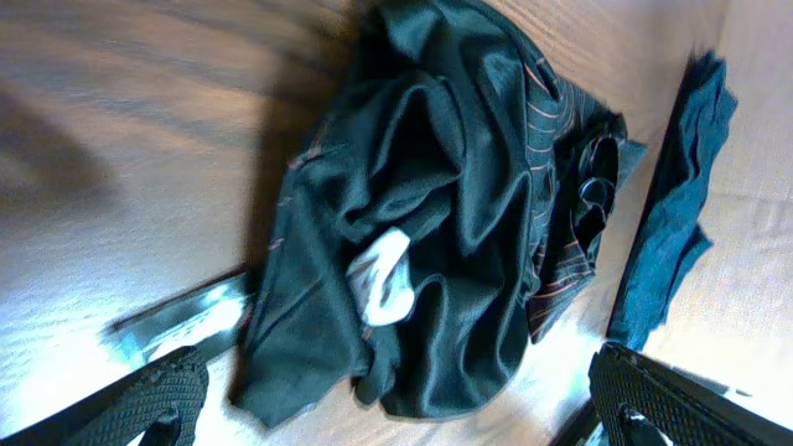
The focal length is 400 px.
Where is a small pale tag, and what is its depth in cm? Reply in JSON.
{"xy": [385, 279], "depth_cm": 15.8}
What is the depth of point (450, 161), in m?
0.145
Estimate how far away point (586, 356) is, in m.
0.561
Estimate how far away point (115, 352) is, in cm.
12.5
